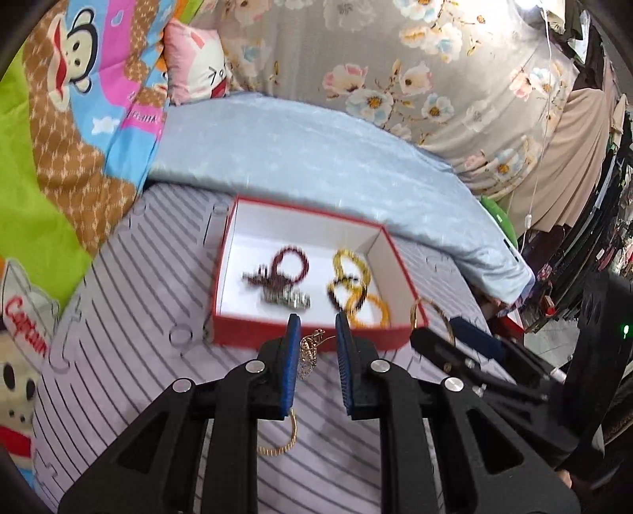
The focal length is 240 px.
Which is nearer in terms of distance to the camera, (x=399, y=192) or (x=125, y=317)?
(x=125, y=317)

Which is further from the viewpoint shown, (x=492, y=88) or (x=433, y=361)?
(x=492, y=88)

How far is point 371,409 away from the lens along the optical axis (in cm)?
6.4

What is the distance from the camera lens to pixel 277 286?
285 millimetres

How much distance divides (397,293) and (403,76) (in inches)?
40.76

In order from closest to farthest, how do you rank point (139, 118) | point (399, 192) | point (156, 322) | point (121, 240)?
point (156, 322), point (121, 240), point (139, 118), point (399, 192)

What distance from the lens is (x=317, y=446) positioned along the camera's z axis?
0.589 ft

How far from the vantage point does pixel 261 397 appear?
0.217ft

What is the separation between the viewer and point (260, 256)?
1.082ft

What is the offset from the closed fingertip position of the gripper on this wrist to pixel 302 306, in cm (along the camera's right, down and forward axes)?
(-1.7, 2.4, 15.4)

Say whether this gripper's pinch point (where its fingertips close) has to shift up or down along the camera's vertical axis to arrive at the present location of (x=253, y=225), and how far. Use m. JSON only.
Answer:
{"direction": "up", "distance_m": 0.079}

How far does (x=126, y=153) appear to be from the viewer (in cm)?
30.9

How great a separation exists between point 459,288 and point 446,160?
3.165 ft

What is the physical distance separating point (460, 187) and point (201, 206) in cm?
117.2

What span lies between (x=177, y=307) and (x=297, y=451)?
193mm

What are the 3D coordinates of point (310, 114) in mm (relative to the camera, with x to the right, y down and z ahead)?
(-27, -598, 899)

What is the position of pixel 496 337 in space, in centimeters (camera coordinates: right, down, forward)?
(14.7, 6.7, 15.2)

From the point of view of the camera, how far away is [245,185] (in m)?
0.390

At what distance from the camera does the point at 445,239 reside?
0.513 metres

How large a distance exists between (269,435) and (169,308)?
6.56 inches

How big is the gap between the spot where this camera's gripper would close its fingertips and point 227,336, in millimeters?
119

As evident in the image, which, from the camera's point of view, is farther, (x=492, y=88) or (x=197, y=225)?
(x=492, y=88)

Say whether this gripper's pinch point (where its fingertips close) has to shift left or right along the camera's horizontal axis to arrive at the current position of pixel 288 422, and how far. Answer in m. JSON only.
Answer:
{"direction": "left", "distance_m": 0.027}

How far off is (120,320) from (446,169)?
54.48 inches

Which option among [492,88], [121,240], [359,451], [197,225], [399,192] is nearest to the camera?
[359,451]

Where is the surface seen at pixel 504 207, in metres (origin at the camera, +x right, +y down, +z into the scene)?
(1.059, -0.279, 1.053)

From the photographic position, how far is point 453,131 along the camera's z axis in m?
0.979
